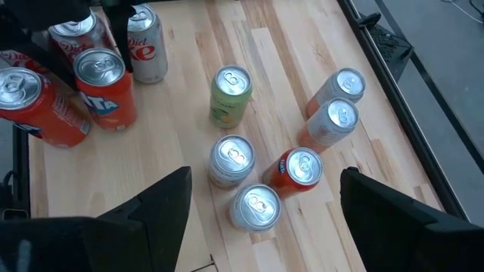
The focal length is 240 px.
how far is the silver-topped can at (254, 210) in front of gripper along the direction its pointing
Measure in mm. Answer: 166
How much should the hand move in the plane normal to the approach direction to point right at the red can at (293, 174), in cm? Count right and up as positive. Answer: [+5.5, -11.3]
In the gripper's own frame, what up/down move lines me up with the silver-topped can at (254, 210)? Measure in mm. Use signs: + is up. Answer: -144
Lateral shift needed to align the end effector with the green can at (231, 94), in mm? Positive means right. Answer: -34
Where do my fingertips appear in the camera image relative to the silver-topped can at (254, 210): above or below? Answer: above
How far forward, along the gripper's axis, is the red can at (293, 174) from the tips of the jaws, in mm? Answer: 204
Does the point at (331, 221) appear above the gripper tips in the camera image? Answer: no
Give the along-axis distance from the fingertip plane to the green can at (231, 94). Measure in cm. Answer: 27.3
